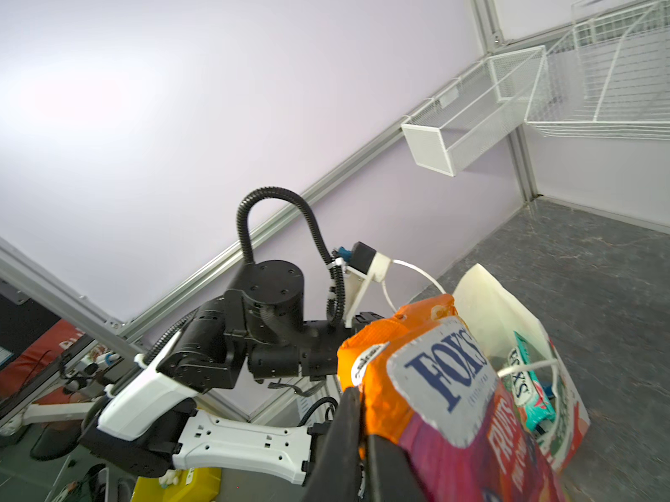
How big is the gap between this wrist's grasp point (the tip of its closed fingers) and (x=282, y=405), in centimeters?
78.7

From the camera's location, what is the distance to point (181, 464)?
435 millimetres

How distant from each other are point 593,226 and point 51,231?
43.44 inches

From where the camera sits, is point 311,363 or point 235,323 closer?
point 235,323

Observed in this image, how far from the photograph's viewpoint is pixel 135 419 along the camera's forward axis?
37.8cm

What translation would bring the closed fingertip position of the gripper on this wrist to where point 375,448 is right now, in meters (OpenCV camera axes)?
(0.002, -0.004, -0.029)

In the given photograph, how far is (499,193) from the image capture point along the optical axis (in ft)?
2.57

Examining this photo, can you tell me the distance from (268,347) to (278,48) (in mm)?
510

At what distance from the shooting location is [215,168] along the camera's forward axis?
0.58 metres

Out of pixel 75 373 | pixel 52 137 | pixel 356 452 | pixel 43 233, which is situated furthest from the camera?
pixel 75 373

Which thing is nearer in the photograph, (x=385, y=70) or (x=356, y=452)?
(x=356, y=452)

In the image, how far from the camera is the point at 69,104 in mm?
499

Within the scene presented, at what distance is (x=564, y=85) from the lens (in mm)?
535

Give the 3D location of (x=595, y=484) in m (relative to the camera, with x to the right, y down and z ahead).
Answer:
(0.345, 0.290, 0.351)

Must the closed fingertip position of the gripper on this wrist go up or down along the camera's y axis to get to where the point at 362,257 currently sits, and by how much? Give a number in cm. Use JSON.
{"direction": "up", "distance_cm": 4.1}

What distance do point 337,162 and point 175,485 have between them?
829 mm

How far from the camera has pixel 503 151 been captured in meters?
0.74

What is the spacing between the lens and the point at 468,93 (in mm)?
625

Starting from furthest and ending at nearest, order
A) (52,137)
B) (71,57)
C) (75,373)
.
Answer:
(75,373) → (52,137) → (71,57)

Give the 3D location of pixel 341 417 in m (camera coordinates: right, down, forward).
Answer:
(0.002, 0.044, 0.081)

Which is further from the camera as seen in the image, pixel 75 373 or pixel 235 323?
pixel 75 373

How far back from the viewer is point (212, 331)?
32.0 cm

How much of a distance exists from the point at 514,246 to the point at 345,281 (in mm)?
579

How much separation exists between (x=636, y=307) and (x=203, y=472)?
935 millimetres

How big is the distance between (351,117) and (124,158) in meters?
0.44

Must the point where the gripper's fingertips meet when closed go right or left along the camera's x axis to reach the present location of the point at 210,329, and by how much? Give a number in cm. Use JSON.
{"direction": "left", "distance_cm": 14.0}

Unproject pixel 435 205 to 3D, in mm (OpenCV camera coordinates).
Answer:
(278, -118, 743)
